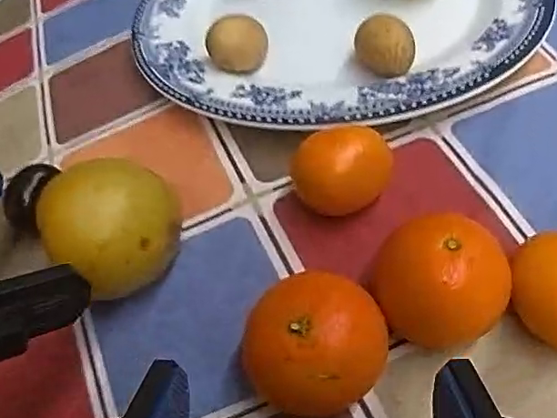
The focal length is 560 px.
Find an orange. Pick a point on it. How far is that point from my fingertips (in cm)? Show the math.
Where the fingertips would meet: at (315, 376), depth ≈ 12.9 cm
Orange: at (440, 274), depth ≈ 14.6 cm
Forward = object depth - fingertip depth = 14.6 - 12.9 = 1.7 cm
Right of the fingertips ≈ 3.4 cm
Down from the fingertips ≈ -2.2 cm
Straight-line distance = √(forward² + right² + down²) = √(1.7² + 3.4² + (-2.2)²) = 4.4 cm
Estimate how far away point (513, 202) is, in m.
0.191
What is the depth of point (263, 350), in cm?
14.4
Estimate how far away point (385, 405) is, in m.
0.157
